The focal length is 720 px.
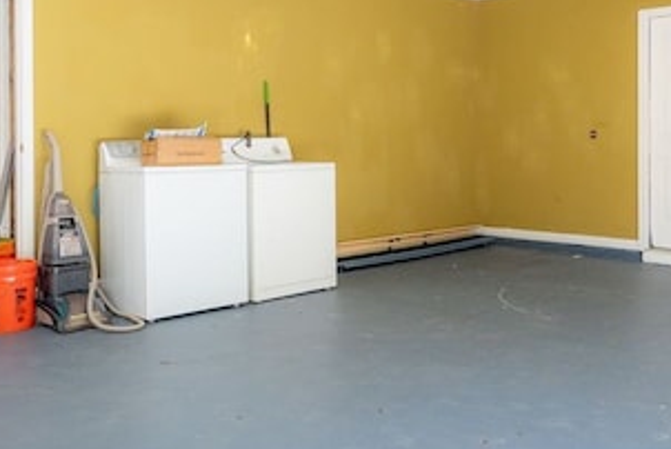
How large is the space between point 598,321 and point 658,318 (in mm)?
370

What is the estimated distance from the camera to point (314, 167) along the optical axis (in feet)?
16.7

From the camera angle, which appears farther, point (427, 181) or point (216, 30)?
point (427, 181)

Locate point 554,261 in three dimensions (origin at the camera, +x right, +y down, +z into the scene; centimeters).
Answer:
(195, 32, 623)

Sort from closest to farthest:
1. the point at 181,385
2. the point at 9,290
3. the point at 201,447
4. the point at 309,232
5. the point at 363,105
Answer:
1. the point at 201,447
2. the point at 181,385
3. the point at 9,290
4. the point at 309,232
5. the point at 363,105

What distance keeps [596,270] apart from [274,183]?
9.07 feet

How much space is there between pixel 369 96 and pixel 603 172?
7.32 feet

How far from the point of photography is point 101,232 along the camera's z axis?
4.86 m

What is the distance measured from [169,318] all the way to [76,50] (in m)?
1.81

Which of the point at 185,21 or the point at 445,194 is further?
the point at 445,194

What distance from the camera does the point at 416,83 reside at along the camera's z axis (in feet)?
22.0

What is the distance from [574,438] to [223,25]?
3956mm

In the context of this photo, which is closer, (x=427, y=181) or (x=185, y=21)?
(x=185, y=21)

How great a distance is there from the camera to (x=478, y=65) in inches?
285

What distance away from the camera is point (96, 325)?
4358 millimetres

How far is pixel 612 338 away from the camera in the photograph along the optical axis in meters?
3.79

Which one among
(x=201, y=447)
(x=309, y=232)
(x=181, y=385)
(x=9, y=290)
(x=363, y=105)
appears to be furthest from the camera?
(x=363, y=105)

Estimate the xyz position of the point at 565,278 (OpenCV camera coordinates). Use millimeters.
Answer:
(1784, 419, 5436)

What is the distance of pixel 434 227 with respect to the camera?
701cm

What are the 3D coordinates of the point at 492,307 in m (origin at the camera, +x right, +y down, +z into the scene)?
(1.02, 0.53, 4.59)

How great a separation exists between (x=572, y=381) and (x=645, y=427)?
21.3 inches

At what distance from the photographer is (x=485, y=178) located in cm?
732

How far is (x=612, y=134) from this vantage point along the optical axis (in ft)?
20.2
